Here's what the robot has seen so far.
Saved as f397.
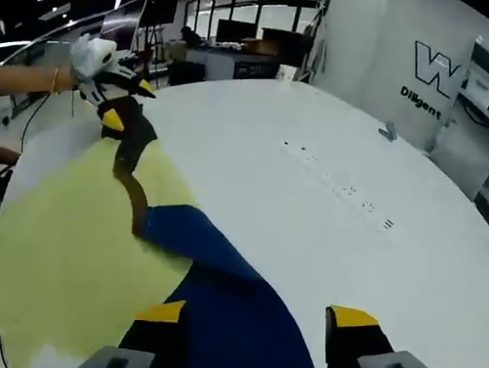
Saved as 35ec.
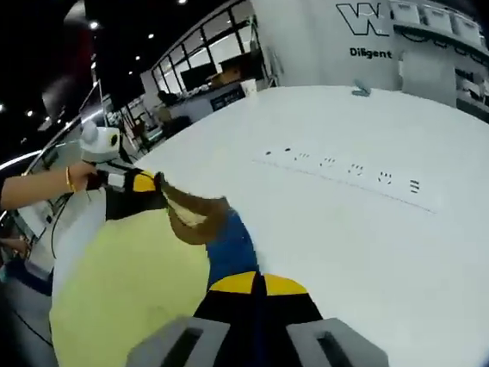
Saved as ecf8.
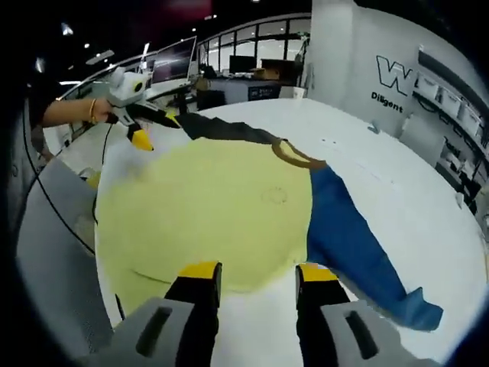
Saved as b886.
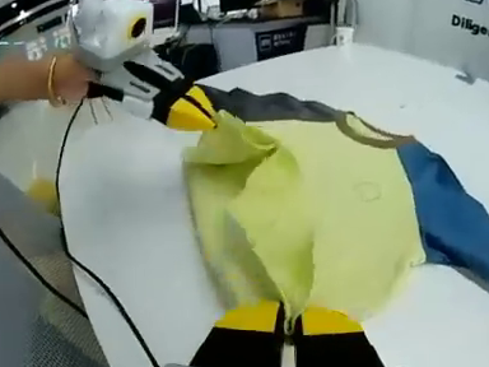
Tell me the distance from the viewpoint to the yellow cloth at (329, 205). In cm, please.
~27.7 cm
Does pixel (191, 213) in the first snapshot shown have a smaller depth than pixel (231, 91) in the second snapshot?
yep
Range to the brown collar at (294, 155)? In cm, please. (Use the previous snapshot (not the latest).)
~34.7 cm
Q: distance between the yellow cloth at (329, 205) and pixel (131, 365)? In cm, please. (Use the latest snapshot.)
~24.9 cm
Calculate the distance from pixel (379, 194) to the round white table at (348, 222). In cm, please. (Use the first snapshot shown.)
~12.4 cm
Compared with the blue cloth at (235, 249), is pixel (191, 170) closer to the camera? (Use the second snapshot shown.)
nope
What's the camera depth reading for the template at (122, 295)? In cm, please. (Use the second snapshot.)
~15.6 cm
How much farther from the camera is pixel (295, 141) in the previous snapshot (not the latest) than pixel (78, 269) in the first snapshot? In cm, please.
25.7 cm
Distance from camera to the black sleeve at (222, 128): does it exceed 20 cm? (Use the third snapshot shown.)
yep
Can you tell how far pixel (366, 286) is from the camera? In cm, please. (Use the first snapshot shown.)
~18.2 cm
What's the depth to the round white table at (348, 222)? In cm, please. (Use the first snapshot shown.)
~25.3 cm
